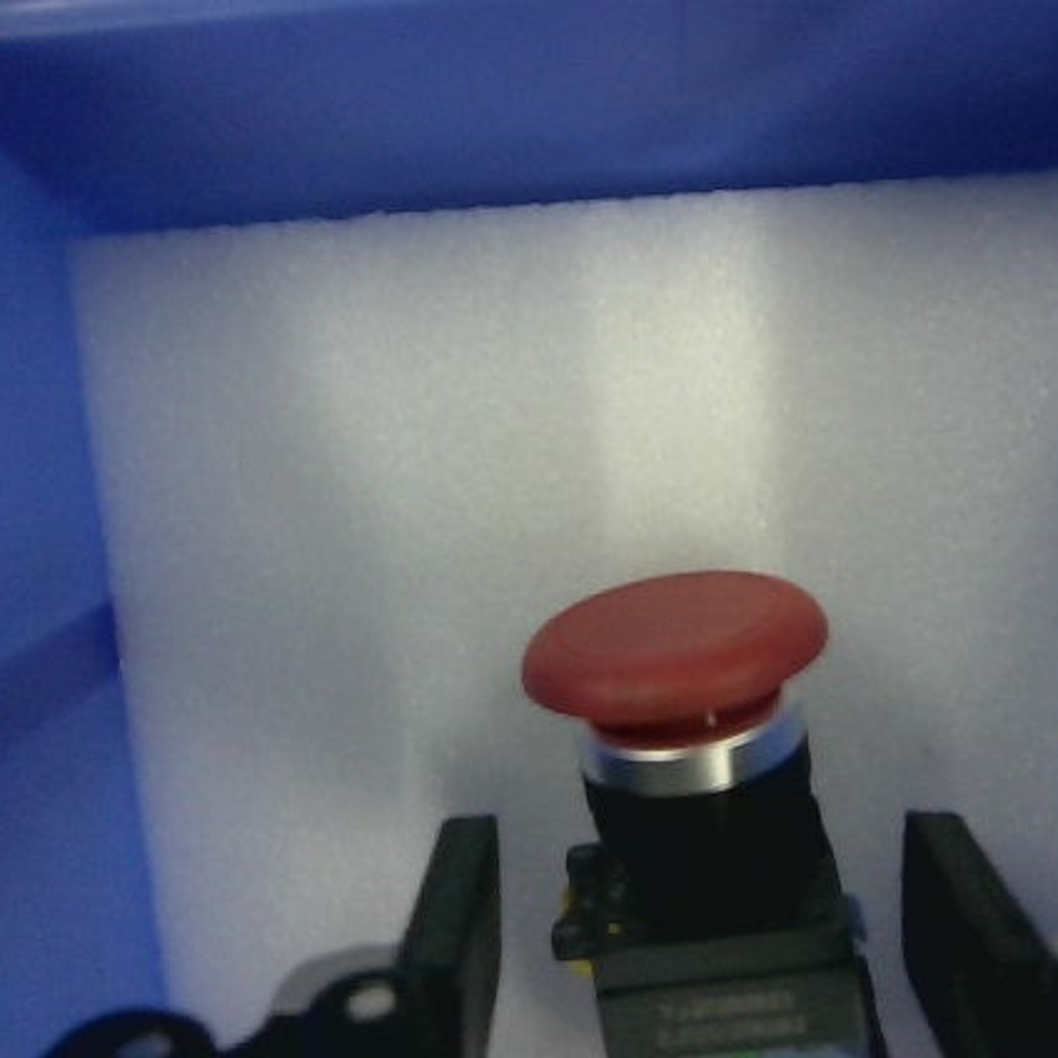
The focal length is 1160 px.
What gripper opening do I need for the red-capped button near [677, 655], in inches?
1.5 inches wide.
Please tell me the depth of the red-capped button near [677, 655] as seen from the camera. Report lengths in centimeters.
14.2 centimeters.
